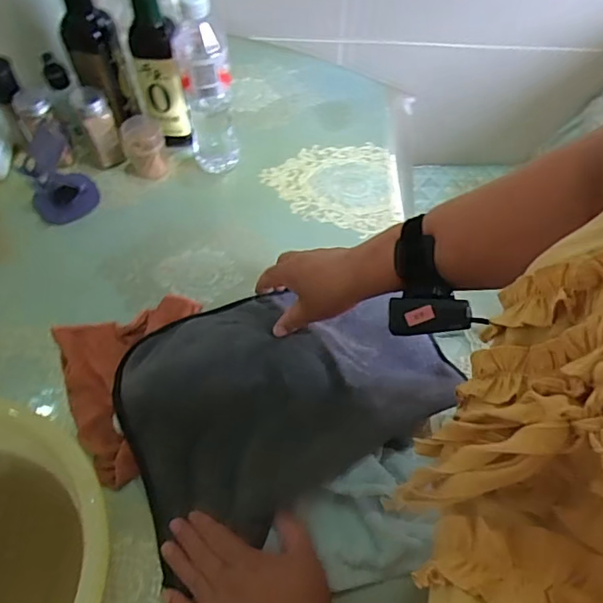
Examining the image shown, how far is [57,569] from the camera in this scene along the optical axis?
453 mm

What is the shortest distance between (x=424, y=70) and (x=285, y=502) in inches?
35.09

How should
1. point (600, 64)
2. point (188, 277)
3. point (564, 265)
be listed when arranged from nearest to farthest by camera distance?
1. point (564, 265)
2. point (188, 277)
3. point (600, 64)

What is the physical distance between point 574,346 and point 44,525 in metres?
0.48

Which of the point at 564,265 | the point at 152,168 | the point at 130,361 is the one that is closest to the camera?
the point at 564,265

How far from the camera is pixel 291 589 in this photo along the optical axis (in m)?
0.44

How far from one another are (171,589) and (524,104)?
1.11m

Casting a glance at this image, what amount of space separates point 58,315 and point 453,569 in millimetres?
561

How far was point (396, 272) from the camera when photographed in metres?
0.47

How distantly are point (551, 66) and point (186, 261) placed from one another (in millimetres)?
830

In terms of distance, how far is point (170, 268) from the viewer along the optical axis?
2.178 feet

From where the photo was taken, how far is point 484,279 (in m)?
0.44

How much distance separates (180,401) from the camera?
1.655ft

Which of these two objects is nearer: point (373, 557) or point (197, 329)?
point (373, 557)

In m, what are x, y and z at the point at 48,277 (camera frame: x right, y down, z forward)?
(-0.318, -0.031, 0.651)

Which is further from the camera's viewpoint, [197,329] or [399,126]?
[399,126]

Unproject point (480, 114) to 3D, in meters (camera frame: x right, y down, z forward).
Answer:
(0.392, -0.409, 1.133)

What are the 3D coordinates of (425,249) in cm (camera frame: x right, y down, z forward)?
(10.7, -4.5, 44.7)

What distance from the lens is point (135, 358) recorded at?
554 millimetres

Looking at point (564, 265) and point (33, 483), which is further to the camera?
point (33, 483)

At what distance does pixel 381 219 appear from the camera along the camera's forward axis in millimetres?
715

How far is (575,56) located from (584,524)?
1078 millimetres

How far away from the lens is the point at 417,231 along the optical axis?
46.0 centimetres
